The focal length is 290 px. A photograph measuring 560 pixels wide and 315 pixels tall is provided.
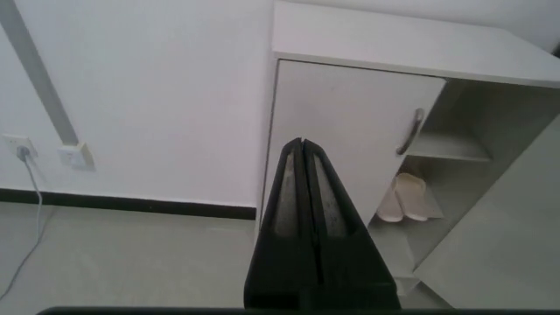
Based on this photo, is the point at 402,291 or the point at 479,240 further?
the point at 402,291

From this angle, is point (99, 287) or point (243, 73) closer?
point (243, 73)

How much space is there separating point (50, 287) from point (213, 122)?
0.66 metres

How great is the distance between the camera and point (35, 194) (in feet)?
3.15

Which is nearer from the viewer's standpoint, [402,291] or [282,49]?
[282,49]

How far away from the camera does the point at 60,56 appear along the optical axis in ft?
2.14

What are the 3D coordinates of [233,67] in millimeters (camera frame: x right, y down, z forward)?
(-107, -217, 667)

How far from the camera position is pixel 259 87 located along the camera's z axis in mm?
689

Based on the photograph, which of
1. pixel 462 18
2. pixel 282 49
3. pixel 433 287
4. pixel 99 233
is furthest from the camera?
pixel 99 233

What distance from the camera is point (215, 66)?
66.8 centimetres

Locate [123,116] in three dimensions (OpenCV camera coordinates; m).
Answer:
(-0.411, -0.118, 0.758)

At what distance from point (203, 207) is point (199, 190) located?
7.9cm

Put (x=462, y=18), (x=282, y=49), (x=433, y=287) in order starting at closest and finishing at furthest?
(x=282, y=49) < (x=462, y=18) < (x=433, y=287)

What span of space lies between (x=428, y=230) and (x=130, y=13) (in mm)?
899

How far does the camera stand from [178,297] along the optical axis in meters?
0.83

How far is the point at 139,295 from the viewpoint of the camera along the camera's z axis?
823mm

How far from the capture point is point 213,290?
0.86m

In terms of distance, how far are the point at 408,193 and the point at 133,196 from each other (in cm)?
85.6

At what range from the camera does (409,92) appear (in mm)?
406

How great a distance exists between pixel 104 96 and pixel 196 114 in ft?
0.75

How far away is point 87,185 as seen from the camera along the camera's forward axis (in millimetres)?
933

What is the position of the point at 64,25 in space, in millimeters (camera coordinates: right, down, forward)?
(-458, -289, 609)

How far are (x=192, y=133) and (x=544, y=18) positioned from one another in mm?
856
